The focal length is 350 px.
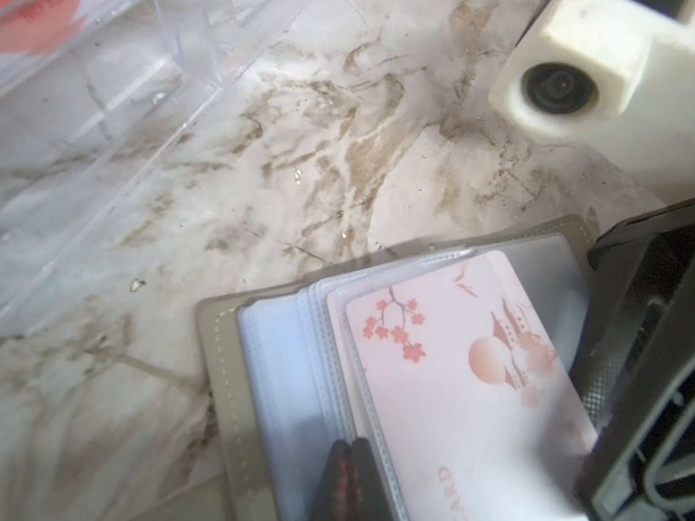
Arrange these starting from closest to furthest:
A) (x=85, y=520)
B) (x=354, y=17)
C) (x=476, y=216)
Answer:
(x=85, y=520)
(x=476, y=216)
(x=354, y=17)

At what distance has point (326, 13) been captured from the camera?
0.17m

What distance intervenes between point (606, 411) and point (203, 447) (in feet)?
0.36

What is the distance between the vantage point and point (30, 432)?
0.09 m

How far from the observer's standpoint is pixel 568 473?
91mm

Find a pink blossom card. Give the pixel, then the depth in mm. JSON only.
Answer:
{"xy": [451, 367], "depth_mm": 100}

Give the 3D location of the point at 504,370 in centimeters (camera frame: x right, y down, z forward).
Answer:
(4.5, 2.9, 9.9)

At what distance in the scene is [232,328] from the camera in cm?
10.4

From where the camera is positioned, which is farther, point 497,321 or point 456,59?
point 456,59

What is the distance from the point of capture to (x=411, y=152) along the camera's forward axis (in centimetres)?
15.2

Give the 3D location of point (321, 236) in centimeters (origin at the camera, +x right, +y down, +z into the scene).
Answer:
(-0.9, -0.8, 12.5)

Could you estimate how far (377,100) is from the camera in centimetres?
15.6

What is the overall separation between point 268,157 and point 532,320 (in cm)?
10.2

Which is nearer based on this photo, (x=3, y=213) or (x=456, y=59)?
(x=3, y=213)

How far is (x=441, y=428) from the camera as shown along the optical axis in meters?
0.10

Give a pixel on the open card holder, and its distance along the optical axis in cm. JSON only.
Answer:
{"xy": [224, 367], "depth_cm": 10.0}

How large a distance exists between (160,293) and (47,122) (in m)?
0.06

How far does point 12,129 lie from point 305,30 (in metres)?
0.11

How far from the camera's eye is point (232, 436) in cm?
9.4

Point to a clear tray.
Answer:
(18, 151)
